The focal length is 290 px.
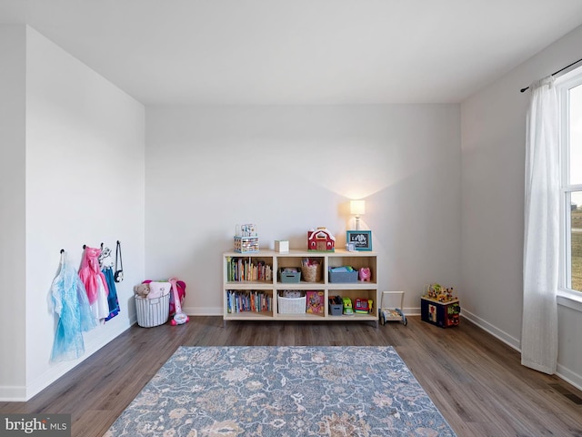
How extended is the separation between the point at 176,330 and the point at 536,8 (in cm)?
413

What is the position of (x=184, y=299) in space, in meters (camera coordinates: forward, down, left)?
(3.71, 1.04, 1.36)

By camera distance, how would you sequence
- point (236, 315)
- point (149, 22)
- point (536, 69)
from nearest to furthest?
point (149, 22) < point (536, 69) < point (236, 315)

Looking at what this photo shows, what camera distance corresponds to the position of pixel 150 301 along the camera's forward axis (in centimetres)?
329

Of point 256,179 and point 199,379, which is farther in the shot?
point 256,179

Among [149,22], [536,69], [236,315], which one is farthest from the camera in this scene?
[236,315]

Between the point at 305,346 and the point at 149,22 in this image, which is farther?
the point at 305,346

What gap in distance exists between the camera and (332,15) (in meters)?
1.98

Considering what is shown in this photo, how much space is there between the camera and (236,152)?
3.70 meters

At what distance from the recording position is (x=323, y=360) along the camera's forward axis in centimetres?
257

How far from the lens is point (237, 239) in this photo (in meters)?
3.44

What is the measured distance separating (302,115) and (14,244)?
3.05 metres

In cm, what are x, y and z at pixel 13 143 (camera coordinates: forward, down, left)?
(206, -53, 197)

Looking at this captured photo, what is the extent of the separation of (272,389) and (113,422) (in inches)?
40.4

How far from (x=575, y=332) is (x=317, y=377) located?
1.96 meters

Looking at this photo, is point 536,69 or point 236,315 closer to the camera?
point 536,69

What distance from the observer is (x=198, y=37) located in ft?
7.39

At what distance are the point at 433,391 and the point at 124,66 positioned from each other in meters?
3.77

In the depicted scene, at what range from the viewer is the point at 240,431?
1729 mm

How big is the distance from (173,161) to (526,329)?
4.04m

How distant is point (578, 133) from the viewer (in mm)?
2301

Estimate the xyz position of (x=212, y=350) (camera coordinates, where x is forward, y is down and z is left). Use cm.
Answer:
(275, 125, 74)

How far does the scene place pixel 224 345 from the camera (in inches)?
113
